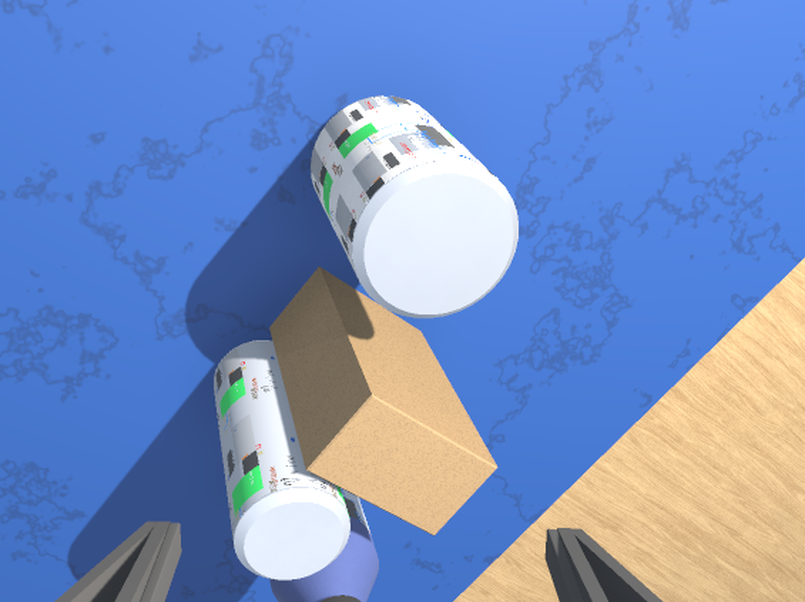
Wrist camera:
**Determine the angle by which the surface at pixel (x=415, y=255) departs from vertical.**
90°

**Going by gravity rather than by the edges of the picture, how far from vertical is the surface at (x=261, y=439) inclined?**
0°

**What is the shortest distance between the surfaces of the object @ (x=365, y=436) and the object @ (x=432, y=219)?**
31 millimetres

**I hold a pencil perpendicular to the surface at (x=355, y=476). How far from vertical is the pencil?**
0°

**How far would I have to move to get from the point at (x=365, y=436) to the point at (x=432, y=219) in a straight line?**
100 millimetres

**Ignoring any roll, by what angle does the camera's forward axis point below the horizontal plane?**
57°

